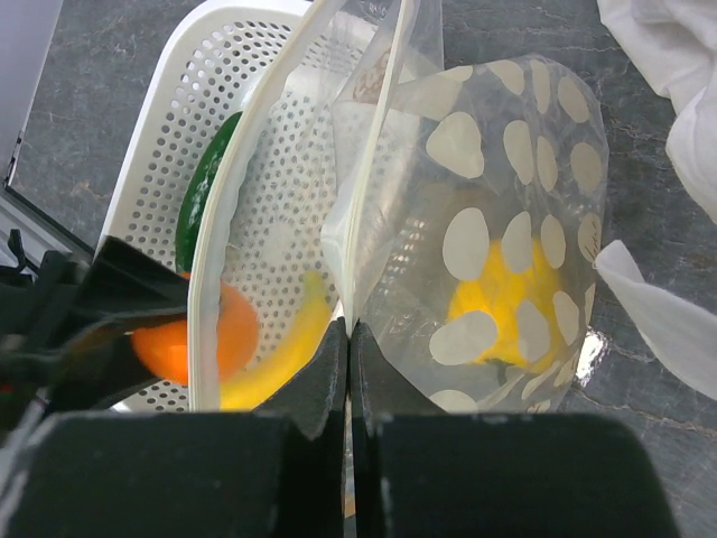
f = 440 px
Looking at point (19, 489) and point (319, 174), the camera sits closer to point (19, 489).
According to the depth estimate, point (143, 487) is thirty-one millimetres from the camera.
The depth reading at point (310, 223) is three hundred ninety-four millimetres.
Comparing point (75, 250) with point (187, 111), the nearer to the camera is point (187, 111).
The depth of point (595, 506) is thirty millimetres.
